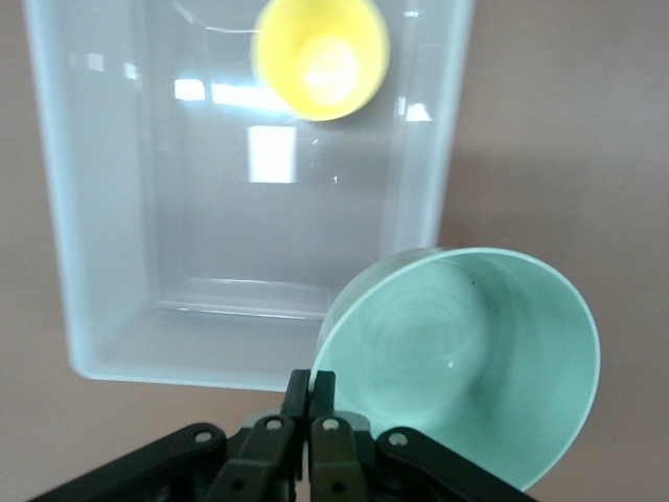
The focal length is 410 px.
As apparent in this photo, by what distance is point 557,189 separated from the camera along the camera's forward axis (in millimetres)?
345

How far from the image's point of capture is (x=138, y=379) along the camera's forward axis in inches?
11.01

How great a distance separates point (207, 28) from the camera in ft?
1.01

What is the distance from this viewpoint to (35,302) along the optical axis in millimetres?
374

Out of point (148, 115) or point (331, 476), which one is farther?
point (148, 115)

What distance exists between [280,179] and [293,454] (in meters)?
0.26

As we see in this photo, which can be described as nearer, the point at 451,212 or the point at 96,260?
the point at 96,260

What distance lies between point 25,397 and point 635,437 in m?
0.62

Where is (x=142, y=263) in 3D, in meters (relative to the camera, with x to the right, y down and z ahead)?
(-0.174, 0.007, 0.360)

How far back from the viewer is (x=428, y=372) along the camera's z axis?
21.7cm

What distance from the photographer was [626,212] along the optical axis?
13.78 inches

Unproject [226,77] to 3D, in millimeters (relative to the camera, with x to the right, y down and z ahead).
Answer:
(-88, -141, 319)

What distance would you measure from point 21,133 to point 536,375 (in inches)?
16.31

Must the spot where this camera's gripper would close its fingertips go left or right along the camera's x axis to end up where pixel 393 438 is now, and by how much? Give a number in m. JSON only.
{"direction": "right", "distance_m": 0.025}

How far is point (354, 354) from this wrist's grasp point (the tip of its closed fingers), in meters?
0.05

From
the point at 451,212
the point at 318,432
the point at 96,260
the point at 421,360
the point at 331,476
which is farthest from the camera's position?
the point at 451,212

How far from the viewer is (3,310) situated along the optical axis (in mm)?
376

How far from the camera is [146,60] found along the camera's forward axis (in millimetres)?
315

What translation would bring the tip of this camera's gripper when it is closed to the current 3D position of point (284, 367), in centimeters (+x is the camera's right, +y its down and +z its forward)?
(-2.9, 2.2, 13.9)

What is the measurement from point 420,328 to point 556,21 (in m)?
0.27

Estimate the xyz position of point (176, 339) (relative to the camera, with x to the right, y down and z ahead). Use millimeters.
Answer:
(-130, 68, 325)

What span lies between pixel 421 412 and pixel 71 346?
23.5 centimetres

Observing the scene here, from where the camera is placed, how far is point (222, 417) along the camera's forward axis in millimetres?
410

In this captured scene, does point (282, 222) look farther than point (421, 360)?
Yes

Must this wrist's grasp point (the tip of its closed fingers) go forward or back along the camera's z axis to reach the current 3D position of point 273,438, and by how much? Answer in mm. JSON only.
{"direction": "back", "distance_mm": 54}

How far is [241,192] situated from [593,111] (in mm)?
297

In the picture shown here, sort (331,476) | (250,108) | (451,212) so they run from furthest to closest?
(451,212) > (250,108) > (331,476)
